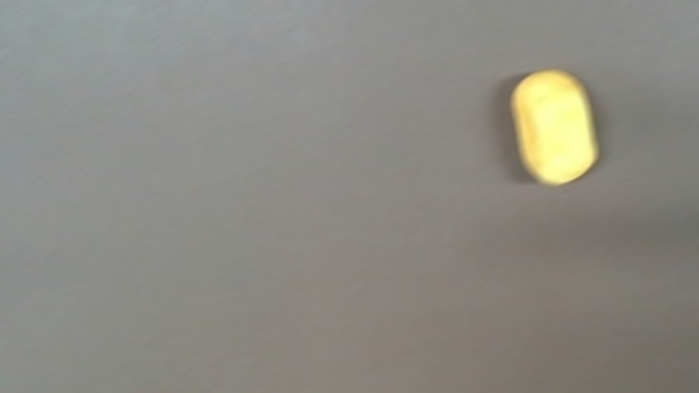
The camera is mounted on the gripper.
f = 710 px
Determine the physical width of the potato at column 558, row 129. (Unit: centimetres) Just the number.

6.0

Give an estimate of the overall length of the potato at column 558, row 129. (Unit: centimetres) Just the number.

9.2

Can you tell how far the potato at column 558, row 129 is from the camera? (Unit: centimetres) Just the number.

56.3

